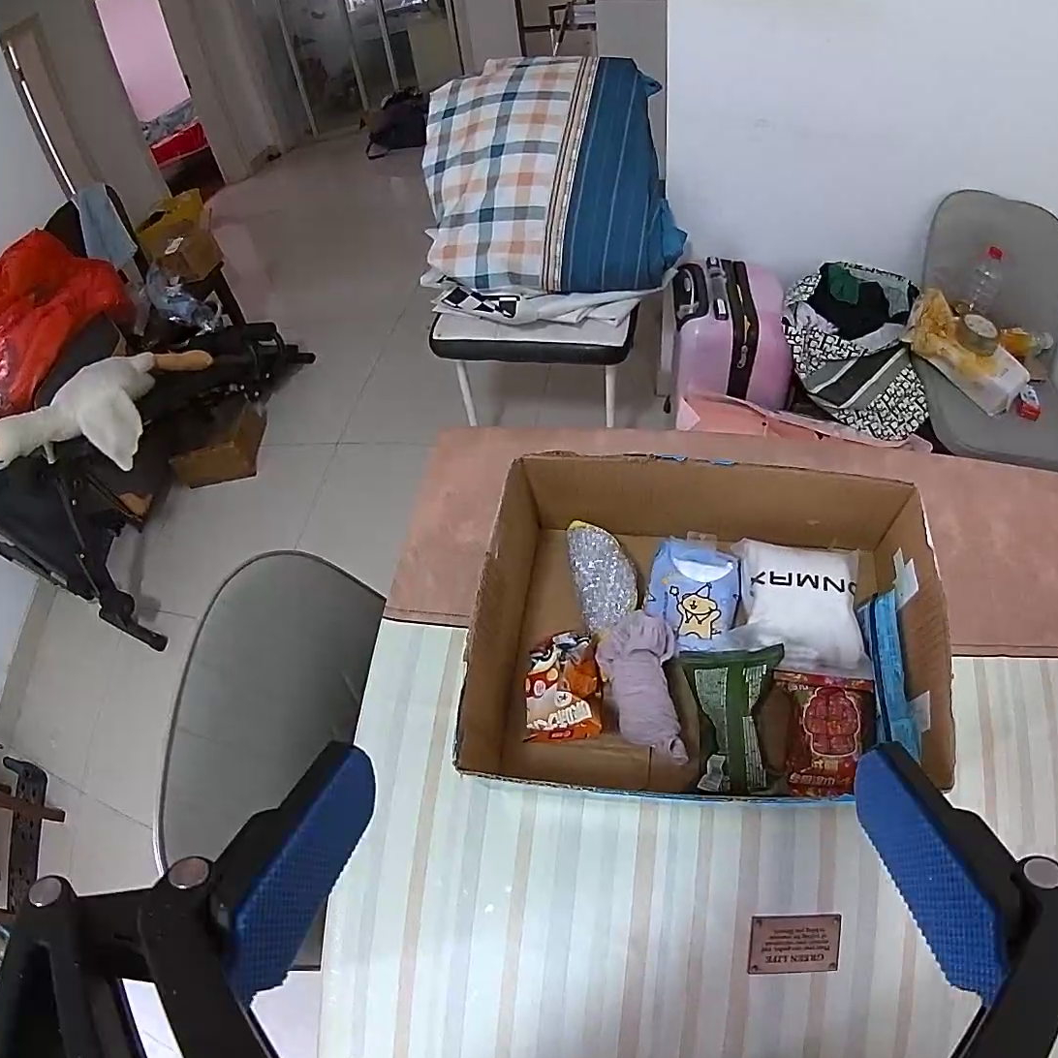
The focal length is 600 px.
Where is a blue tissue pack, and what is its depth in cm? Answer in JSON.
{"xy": [691, 589], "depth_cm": 48.5}
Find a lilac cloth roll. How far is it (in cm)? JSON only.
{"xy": [642, 686], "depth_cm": 42.3}
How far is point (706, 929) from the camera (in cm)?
38.4
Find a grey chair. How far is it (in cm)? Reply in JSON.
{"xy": [260, 671], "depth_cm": 41.6}
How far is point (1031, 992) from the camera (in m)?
0.045
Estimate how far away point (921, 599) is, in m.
0.415
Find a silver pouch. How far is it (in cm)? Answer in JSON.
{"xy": [601, 575], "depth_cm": 48.0}
